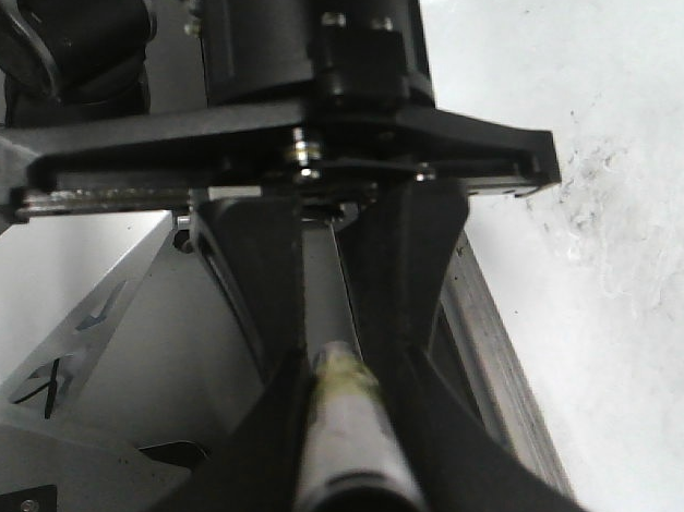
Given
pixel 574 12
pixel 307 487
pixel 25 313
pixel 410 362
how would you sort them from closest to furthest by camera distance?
pixel 307 487
pixel 410 362
pixel 574 12
pixel 25 313

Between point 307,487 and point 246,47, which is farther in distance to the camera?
point 246,47

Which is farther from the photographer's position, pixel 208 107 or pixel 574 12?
pixel 574 12

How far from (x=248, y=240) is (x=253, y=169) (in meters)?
0.017

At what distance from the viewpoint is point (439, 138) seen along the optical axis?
0.442 feet

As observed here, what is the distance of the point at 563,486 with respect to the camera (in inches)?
9.21

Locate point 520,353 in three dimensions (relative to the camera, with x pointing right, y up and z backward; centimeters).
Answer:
(8.9, -4.8, -26.7)

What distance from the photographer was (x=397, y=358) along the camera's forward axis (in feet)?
0.354

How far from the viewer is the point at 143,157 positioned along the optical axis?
11.9 cm

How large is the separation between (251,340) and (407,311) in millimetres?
39

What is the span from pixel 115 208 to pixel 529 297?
8.32 inches

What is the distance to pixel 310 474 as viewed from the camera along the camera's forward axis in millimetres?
76

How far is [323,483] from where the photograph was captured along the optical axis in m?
0.071

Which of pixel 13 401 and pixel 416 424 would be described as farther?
pixel 13 401

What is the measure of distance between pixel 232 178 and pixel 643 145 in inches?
8.75

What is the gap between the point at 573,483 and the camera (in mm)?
233

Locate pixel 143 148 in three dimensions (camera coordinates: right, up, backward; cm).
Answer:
(-4.3, 2.3, -11.6)

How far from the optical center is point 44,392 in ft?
1.635

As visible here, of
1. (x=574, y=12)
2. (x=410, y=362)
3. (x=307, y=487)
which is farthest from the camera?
(x=574, y=12)

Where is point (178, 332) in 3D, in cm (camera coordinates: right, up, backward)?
(-36.0, -16.9, -118.7)

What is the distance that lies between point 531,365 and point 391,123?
17.8 cm

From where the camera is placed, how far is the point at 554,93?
0.304 metres

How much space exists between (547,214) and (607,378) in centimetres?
8.9
